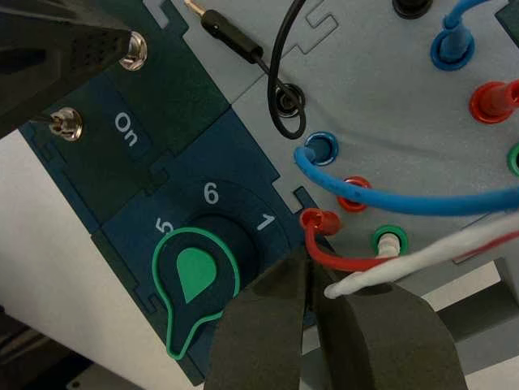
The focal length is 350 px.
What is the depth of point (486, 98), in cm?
11.8
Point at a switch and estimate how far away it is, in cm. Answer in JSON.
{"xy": [135, 50], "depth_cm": 16.0}
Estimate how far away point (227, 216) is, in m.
0.165
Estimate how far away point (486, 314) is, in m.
0.141
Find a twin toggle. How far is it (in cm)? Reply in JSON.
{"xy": [69, 123], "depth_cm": 17.7}
